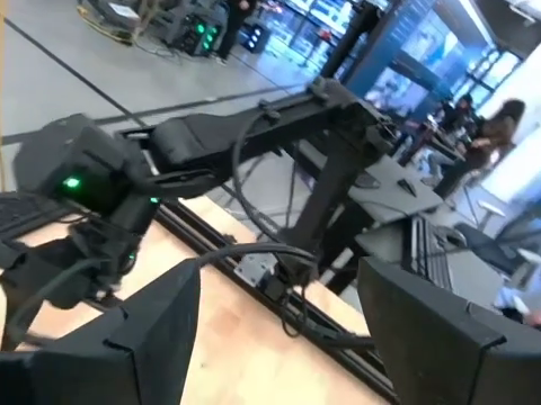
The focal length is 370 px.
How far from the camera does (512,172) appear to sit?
4.614 meters

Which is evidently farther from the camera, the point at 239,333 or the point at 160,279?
the point at 239,333

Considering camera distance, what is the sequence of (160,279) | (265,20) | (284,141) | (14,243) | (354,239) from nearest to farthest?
(160,279) < (14,243) < (284,141) < (354,239) < (265,20)

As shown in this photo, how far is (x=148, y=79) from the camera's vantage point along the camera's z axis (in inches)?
138.77

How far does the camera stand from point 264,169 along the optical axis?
326.8 cm

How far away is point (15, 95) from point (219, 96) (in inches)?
91.17

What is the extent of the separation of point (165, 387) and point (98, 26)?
461.8cm

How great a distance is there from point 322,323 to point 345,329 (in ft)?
0.161

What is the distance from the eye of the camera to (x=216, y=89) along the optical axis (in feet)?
14.251

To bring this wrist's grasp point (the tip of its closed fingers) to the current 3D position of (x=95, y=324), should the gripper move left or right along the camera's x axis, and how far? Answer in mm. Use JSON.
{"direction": "left", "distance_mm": 34}

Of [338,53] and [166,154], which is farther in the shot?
[338,53]

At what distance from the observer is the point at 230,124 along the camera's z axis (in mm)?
368

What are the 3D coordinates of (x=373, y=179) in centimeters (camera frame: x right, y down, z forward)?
(31.1, -7.0, 113.6)

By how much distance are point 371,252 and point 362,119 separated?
2.012 feet

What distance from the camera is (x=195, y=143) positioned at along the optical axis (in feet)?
1.125

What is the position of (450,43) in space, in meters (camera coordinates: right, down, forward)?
(0.560, -0.499, 1.181)

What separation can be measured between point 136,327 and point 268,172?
319.4 cm

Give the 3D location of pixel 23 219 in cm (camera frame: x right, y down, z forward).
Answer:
(-38.1, 2.7, 53.2)

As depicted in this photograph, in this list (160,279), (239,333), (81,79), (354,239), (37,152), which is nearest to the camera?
(160,279)

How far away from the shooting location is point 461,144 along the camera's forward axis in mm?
3930

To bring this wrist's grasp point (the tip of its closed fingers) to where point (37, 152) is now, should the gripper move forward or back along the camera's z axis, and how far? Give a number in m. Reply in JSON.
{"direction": "forward", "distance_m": 0.165}

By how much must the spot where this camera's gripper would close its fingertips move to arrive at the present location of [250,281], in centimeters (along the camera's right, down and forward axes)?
(-4.1, 13.2, 58.8)

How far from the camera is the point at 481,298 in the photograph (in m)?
1.076

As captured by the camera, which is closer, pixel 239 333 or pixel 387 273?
pixel 387 273

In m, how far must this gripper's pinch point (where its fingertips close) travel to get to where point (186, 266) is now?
0.028

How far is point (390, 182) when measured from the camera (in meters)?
1.200

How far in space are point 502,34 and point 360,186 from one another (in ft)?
16.035
